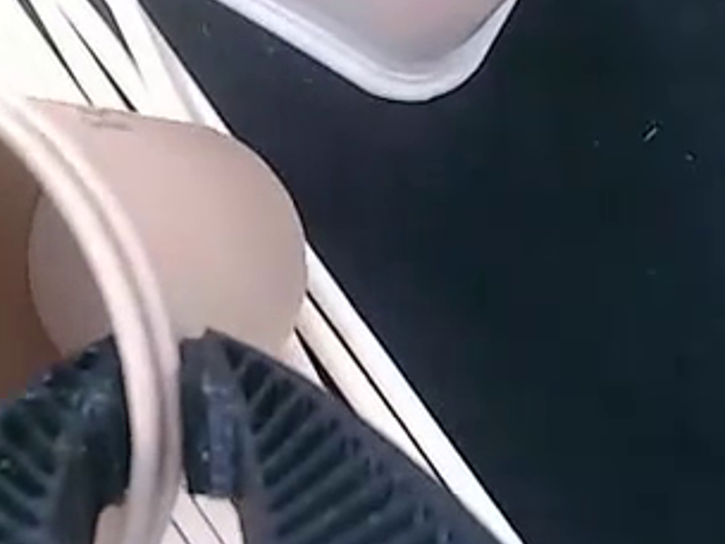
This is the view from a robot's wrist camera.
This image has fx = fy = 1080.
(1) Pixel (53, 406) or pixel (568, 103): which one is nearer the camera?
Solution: pixel (53, 406)
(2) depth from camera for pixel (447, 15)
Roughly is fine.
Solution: approximately 185 millimeters
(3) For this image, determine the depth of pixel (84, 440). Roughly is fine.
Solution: approximately 103 millimeters
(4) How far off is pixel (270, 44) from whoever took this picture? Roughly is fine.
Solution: approximately 223 millimeters
